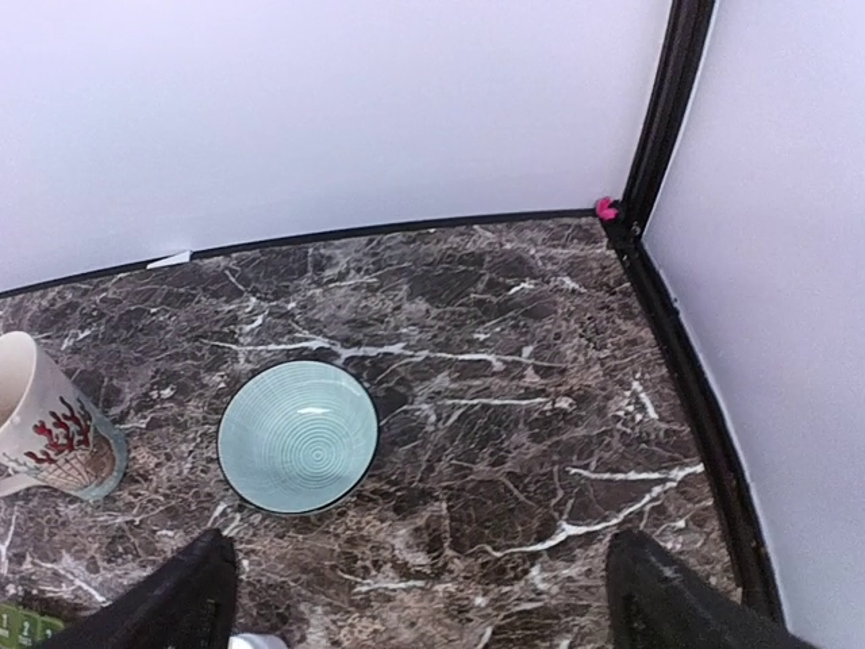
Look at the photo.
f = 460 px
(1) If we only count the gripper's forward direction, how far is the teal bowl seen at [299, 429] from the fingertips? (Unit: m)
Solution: 0.201
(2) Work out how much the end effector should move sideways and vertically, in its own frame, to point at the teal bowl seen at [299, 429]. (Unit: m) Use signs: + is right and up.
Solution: -0.090, -0.123
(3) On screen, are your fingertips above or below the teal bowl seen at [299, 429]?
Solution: below
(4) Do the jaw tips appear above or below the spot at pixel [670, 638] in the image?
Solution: above
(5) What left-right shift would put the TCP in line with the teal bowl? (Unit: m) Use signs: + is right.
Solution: -0.090
